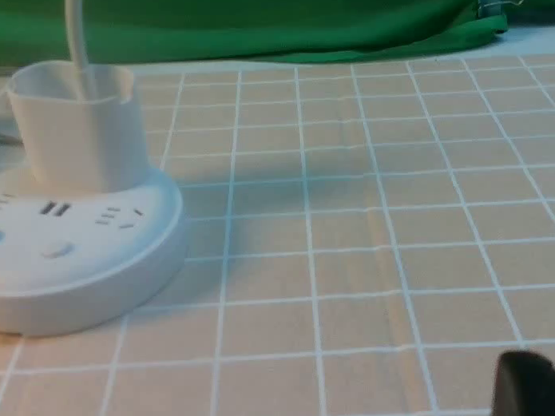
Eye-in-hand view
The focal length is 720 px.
Need depth of the cup-shaped holder at column 76, row 128 from the camera. Reply in plain English.
Answer: The estimated depth of the cup-shaped holder at column 76, row 128 from the camera is 390 millimetres.
How far is pixel column 531, row 262 from me, looking through this camera? Reply in plain English.
Answer: The depth of pixel column 531, row 262 is 389 millimetres.
Pixel column 365, row 31 nearer to the lens than pixel column 97, row 287? Return a boolean.
Answer: False
From the camera, how far is pixel column 176, row 247? Reply in plain English.
Answer: Pixel column 176, row 247 appears at a camera distance of 391 millimetres.
Can you tell how far pixel column 525, row 275 is from the camera? Reply in plain English.
Answer: Pixel column 525, row 275 is at a depth of 381 millimetres.
Not the pixel distance, the real one: how far is the cup-shaped holder at column 76, row 128 from pixel column 126, row 31? Reply in plain English.
Answer: The 3D distance between the cup-shaped holder at column 76, row 128 and pixel column 126, row 31 comes to 264 millimetres.
Between pixel column 313, row 176 and pixel column 126, row 31, which is at greater depth? Reply in plain English.
Answer: Between pixel column 313, row 176 and pixel column 126, row 31, the one lying at greater depth is pixel column 126, row 31.
Straight-line distance, pixel column 525, row 275 to pixel column 531, row 262? Reply in plain English.
Answer: The distance of pixel column 525, row 275 from pixel column 531, row 262 is about 12 millimetres.
